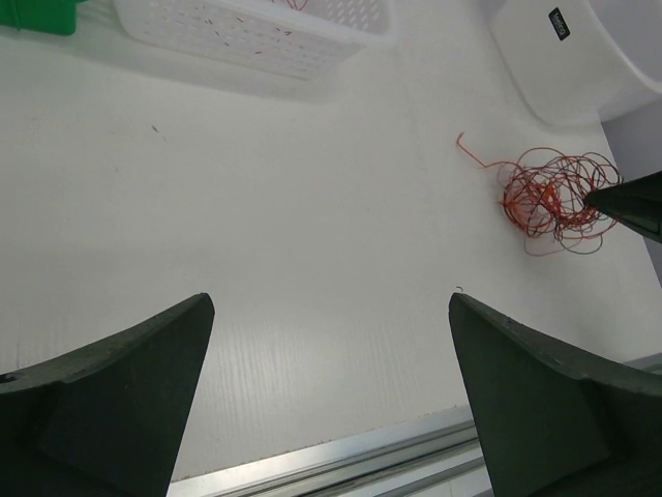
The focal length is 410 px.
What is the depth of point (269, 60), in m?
0.389
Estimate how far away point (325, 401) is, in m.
0.346
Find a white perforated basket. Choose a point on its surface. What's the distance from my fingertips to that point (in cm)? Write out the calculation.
Where the fingertips would meet: at (316, 304), depth: about 14.9 cm
White perforated basket: at (265, 35), depth: about 33.9 cm
Ahead = object depth - fingertip depth = 33.9 - 14.9 = 19.0 cm
Right of the fingertips: about -4.4 cm
Down from the fingertips: about -20.5 cm
Straight-line distance = sqrt(ahead^2 + right^2 + down^2) = sqrt(19.0^2 + (-4.4)^2 + (-20.5)^2) = 28.3 cm
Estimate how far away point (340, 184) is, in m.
0.421
